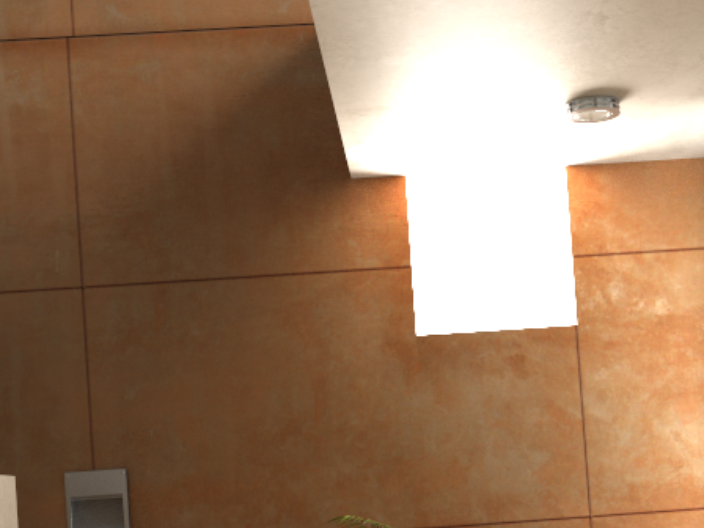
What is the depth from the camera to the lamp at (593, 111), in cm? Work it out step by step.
Edges: (567, 109), (619, 108)
True size across the view ≈ 16.5 cm
Size in pixels = √((619 - 567)² + (109 - 108)²) = 52 px
Focal length ≈ 1390 px
Distance = focal length × true size / size in pixels = 1390 × 16.5 / 52 = 441.1 cm
